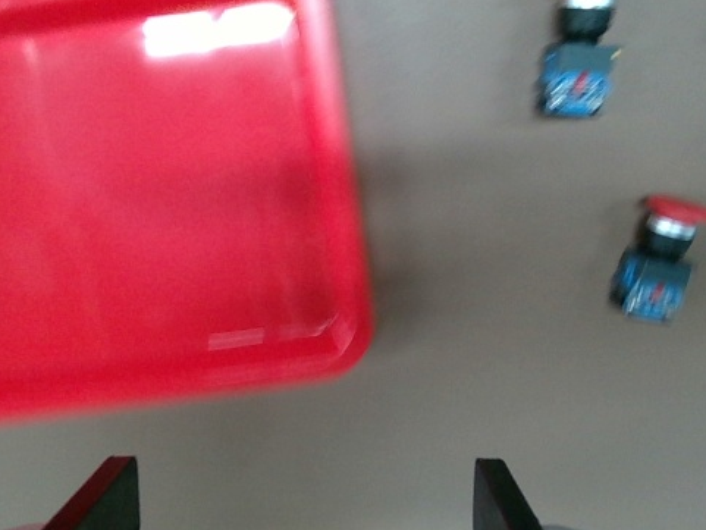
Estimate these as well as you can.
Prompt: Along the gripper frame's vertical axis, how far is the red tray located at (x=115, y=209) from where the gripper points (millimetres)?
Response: 74 millimetres up

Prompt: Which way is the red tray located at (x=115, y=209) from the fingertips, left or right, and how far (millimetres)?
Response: 140 millimetres left

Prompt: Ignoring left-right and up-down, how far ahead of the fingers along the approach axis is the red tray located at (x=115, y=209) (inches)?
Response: 8.5 inches

